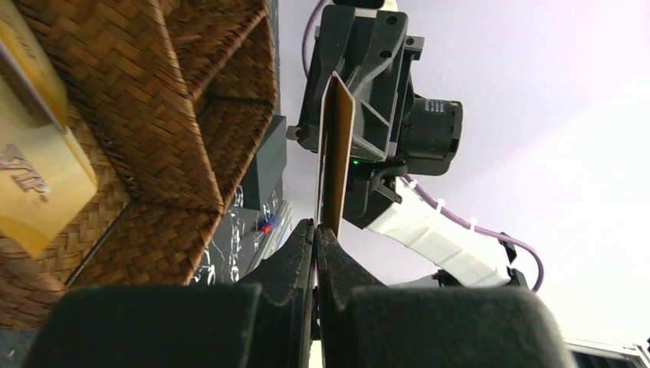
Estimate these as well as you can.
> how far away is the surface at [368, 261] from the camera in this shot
Roughly 86.0 cm from the viewpoint.
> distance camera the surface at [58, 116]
Approximately 15.7 cm.
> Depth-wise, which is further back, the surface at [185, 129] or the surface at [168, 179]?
That would be the surface at [168, 179].
